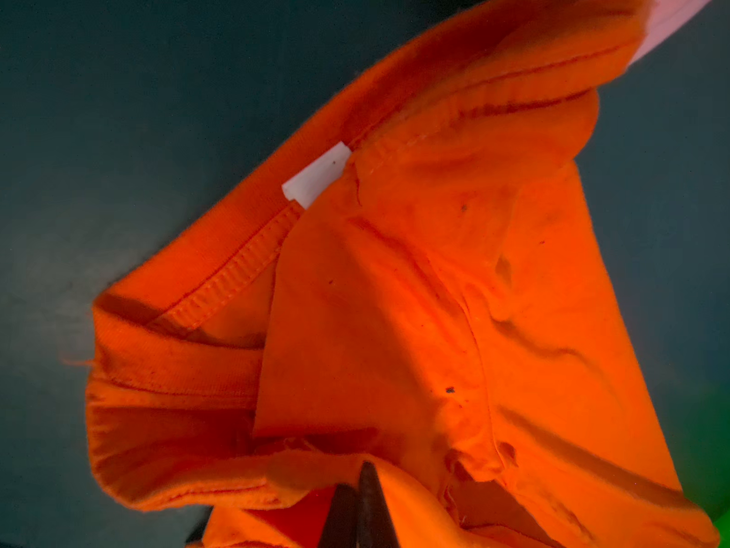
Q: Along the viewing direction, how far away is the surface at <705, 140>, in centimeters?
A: 17.8
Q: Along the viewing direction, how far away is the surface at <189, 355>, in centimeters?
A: 12.1
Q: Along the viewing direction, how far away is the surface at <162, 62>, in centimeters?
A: 9.5
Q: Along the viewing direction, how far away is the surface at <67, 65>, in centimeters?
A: 8.8
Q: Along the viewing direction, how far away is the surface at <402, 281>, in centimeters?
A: 13.6
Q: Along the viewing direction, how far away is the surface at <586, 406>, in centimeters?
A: 21.1
